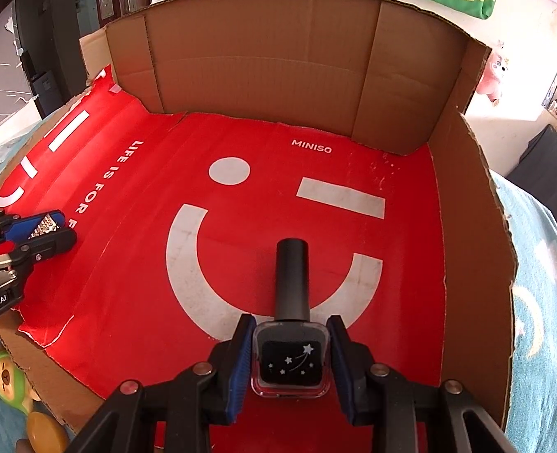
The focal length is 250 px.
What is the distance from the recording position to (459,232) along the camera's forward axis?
0.108 metres

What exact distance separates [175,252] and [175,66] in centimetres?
19.1

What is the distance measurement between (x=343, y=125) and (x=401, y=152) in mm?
57

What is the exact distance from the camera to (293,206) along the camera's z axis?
0.172m

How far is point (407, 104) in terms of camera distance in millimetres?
167

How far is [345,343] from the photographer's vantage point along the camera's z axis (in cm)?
8.5

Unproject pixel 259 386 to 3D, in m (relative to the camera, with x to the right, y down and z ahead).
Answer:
(-0.009, 0.067, 0.091)

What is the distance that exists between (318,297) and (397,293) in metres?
0.048

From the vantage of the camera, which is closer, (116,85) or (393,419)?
(393,419)

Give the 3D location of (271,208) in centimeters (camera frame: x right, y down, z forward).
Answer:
(-0.5, -1.2, 17.0)

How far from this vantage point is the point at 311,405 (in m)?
0.098

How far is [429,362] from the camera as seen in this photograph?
0.297 ft

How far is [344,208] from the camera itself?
172 mm

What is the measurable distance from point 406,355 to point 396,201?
0.114m

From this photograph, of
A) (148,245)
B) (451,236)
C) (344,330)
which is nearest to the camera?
(344,330)

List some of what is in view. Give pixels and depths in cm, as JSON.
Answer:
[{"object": "red paper liner", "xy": [125, 302], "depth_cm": 12.5}]

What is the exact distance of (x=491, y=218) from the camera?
8.1 centimetres

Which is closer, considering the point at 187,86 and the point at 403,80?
the point at 403,80
